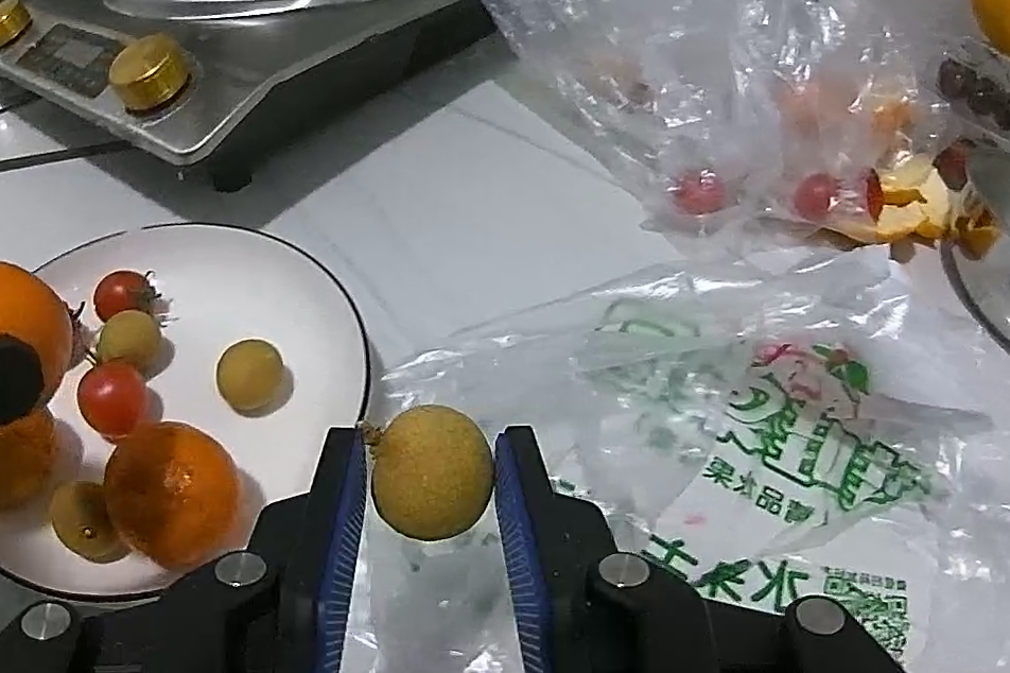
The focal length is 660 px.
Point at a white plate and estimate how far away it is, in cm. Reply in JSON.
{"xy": [227, 286], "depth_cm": 27.7}
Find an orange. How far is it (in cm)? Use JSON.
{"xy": [174, 487], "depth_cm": 17.3}
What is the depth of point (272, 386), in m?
0.231
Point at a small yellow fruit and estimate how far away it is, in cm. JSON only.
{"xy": [434, 472], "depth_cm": 11.5}
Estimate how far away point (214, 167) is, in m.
0.343
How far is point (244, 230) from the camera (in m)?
0.281
